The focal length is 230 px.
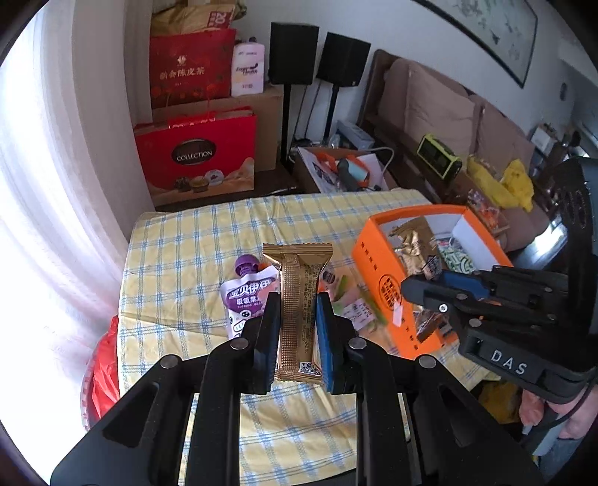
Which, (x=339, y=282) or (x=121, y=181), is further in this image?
(x=121, y=181)

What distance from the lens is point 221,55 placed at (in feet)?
1.39

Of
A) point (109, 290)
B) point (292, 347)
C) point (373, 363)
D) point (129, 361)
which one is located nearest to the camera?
point (373, 363)

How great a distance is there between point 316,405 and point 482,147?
157.8 centimetres

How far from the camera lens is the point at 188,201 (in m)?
0.61

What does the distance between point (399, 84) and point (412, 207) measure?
2.825ft

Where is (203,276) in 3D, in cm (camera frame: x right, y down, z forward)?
(-12.0, 4.5, 27.8)

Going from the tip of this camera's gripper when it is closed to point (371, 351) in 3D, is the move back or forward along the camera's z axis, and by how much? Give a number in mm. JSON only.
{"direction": "back", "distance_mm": 58}

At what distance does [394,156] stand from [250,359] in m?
0.92

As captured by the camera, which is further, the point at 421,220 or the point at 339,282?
the point at 339,282

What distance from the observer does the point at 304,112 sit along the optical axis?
962 mm

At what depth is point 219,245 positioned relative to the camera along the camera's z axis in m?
0.31

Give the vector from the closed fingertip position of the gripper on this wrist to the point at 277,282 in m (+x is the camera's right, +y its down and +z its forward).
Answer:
(-0.021, 0.009, 0.116)

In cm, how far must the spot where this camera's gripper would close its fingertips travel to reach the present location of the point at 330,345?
5.3

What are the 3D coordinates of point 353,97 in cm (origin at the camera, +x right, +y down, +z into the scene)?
(28.5, -72.4, 97.4)

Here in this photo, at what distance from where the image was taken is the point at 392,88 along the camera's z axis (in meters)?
0.83

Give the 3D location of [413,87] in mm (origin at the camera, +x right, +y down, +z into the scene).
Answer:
(506, -664, 743)

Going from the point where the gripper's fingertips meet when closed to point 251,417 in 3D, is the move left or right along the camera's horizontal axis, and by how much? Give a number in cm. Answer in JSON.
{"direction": "left", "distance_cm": 4.5}

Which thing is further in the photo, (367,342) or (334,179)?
(334,179)

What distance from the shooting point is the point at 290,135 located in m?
1.02

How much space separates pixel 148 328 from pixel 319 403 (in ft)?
0.69

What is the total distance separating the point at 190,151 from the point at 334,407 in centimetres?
58.8

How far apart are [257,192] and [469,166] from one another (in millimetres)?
1092

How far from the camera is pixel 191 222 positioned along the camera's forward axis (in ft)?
1.09

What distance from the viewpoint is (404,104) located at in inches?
31.99

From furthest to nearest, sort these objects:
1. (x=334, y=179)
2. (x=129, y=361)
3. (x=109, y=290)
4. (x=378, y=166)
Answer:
(x=378, y=166), (x=334, y=179), (x=109, y=290), (x=129, y=361)

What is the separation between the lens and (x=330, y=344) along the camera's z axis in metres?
0.08
